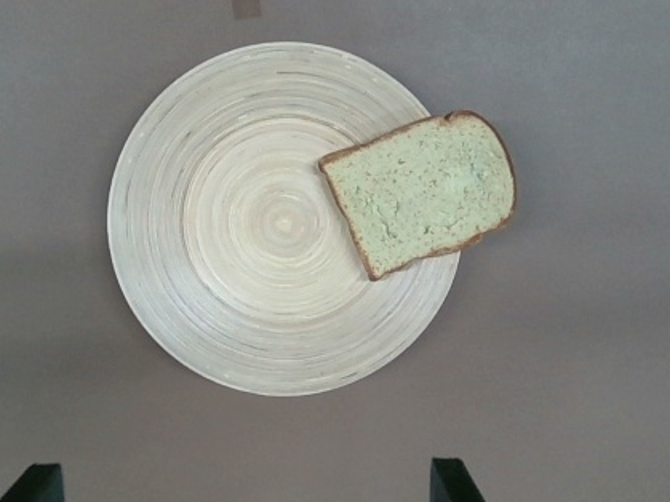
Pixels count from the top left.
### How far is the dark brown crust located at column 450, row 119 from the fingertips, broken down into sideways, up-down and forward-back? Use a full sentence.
The move that takes the tool tip to the dark brown crust located at column 450, row 119, in its own frame, is 13.6 cm right, 12.7 cm up and 33.5 cm forward.

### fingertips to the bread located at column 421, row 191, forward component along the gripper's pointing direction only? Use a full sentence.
Looking down the gripper's axis, the fingertips are behind the bread located at column 421, row 191 by 34.9 cm.

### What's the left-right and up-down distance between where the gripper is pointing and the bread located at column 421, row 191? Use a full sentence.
The horizontal and vertical correction to target the bread located at column 421, row 191 is 11.7 cm right and 7.1 cm up.

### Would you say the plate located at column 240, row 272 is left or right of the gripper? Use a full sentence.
To reach the plate, the hand has to go left.

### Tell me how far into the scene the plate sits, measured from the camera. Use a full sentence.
The camera sees the plate at a depth of 55.7 cm.

